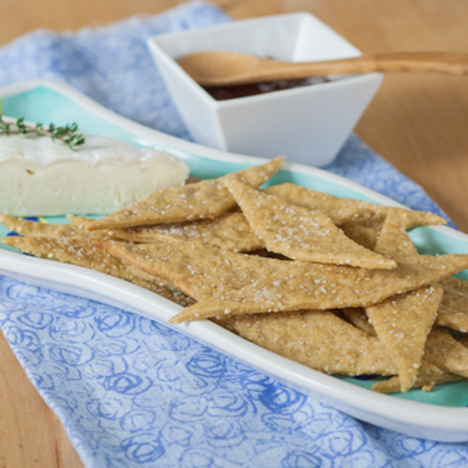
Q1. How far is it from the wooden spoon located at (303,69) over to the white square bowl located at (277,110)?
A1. 2.7cm

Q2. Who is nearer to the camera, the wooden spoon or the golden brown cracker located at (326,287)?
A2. The golden brown cracker

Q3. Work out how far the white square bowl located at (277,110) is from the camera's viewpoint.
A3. 42.3cm

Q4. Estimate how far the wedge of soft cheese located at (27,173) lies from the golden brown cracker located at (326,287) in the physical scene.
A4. 13.4cm

